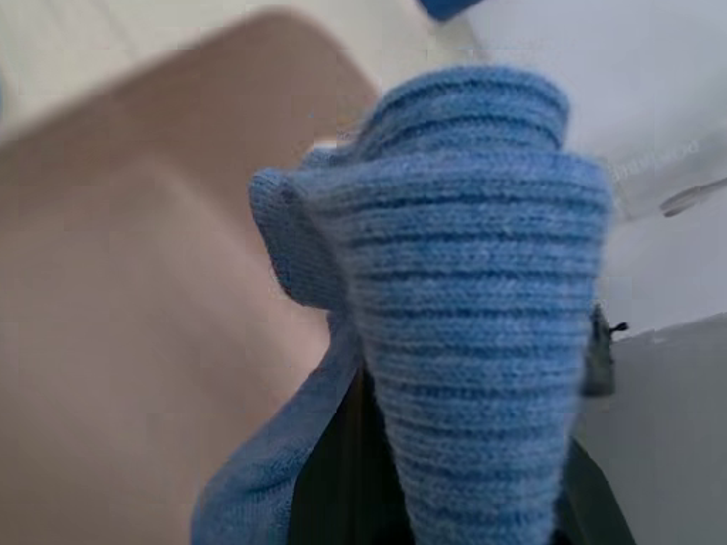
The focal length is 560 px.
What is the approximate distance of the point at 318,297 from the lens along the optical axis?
11.3cm

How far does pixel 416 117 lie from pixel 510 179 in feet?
0.049

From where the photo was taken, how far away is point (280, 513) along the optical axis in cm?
8.8

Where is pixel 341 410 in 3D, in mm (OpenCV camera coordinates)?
(-3, 19, 77)

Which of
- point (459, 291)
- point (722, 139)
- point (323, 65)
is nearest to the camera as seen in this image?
point (459, 291)

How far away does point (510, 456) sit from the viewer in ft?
0.171

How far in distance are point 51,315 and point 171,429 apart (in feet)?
0.192

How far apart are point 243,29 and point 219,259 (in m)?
0.103

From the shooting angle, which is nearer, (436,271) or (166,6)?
(436,271)

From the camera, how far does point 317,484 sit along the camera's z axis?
66 millimetres

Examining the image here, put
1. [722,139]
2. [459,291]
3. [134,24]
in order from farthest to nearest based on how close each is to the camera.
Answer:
1. [722,139]
2. [134,24]
3. [459,291]

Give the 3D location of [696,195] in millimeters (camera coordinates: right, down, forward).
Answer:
(306, -71, 502)

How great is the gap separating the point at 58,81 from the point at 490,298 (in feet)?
0.731

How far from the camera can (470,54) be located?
0.565m

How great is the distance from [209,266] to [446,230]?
206mm

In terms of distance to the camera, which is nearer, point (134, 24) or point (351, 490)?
point (351, 490)

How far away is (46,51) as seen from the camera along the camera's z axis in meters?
0.218

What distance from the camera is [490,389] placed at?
0.052 m

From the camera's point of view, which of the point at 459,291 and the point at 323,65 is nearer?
the point at 459,291

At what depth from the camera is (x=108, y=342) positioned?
202mm

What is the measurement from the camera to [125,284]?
21.2 cm

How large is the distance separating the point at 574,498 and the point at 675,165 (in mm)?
515

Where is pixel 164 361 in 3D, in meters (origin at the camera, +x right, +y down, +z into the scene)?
(-0.076, 0.035, 0.216)
